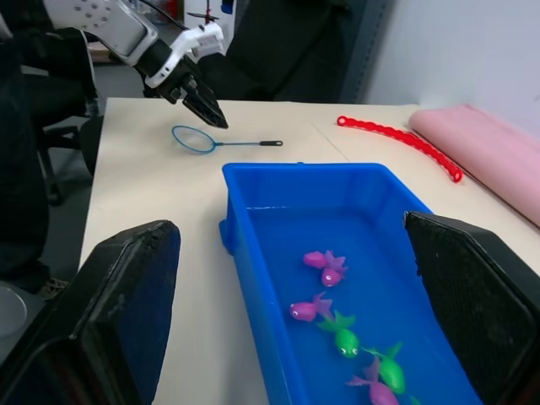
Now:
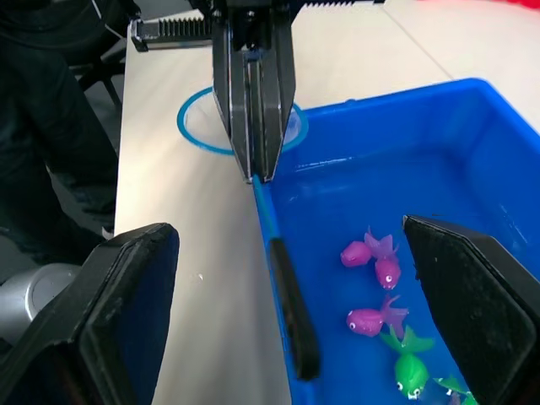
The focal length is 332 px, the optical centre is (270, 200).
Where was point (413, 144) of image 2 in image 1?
[338, 204]
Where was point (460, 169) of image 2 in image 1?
[370, 229]
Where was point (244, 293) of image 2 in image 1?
[199, 303]
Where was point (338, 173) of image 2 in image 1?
[283, 219]
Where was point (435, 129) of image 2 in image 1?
[353, 195]
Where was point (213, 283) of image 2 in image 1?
hidden
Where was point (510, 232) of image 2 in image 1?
[406, 269]
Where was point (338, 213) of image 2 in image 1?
[282, 247]
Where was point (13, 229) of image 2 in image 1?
out of view
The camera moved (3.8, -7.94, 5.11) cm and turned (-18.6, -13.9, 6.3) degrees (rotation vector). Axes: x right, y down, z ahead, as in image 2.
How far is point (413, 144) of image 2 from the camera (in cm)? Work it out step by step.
Match in image 1: (338, 204)
Lens distortion: small
Corrected for the turn = (338, 204) rotated by (18.6, 13.9, -6.3) degrees = (429, 74)
Parallax in y = 74 − 144 = -70 px
Pixels from centre = 74 − 200 = -126 px
Depth = (focal length × move down − pixels from centre × move ahead) / parallax = (332 × (-7.94) − (-126) × 5.11) / (-70) = (-2636.08 − (-643.86)) / (-70) = -1992.22 / (-70) = 28.5 cm
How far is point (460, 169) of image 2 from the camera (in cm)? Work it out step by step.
Match in image 1: (370, 229)
Lens distortion: small
Corrected for the turn = (370, 229) rotated by (18.6, 13.9, -6.3) degrees = (469, 98)
Parallax in y = 98 − 169 = -71 px
Pixels from centre = 98 − 200 = -102 px
Depth = (focal length × move down − pixels from centre × move ahead) / parallax = (332 × (-7.94) − (-102) × 5.11) / (-71) = (-2636.08 − (-521.22)) / (-71) = -2114.86 / (-71) = 29.8 cm
